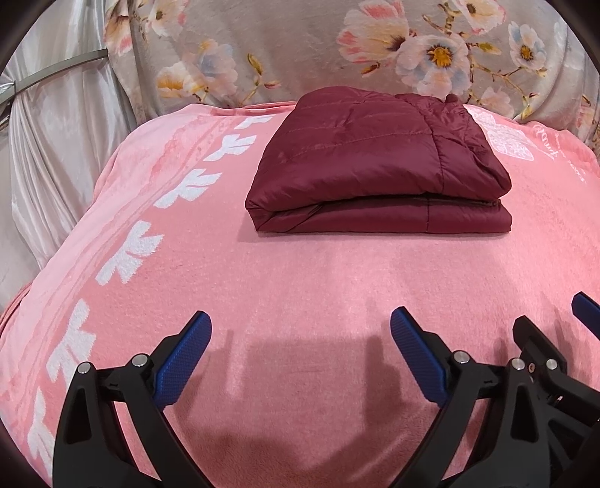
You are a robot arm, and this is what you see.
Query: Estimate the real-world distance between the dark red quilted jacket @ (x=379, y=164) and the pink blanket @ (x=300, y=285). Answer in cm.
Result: Close to 10.6 cm.
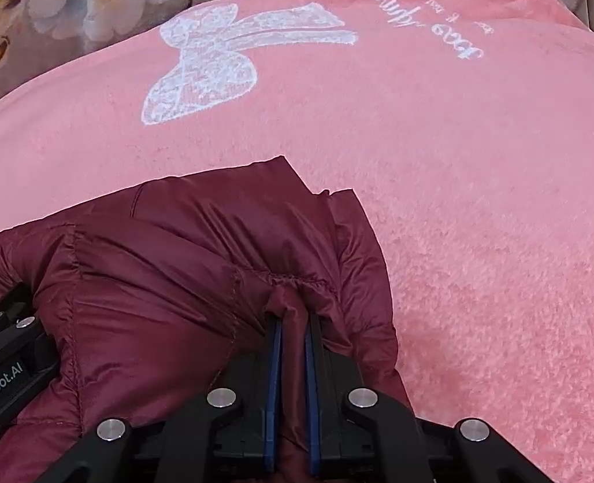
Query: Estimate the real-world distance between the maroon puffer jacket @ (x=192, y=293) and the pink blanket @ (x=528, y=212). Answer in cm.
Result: Close to 15.5 cm.
